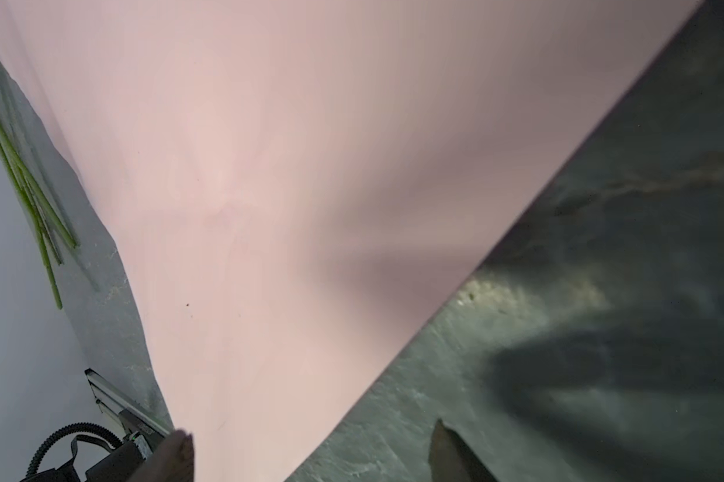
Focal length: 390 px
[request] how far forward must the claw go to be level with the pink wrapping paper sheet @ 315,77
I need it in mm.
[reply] 38
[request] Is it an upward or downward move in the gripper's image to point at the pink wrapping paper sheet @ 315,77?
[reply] up
